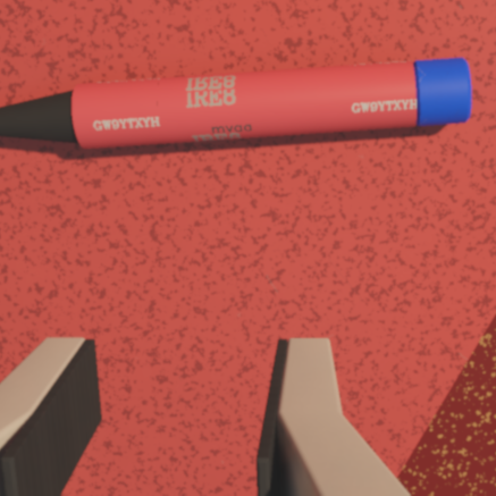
how far till the fingertips are even with point (102, 219)
Answer in cm.
=> Approx. 12.1 cm
Please state the horizontal and vertical adjustment that aligns the gripper's axis with point (301, 118). Answer in cm.
=> Right: 1.2 cm, up: 2.3 cm
how much distance between gripper fingers and the marker
Answer in cm.
=> Approx. 10.6 cm
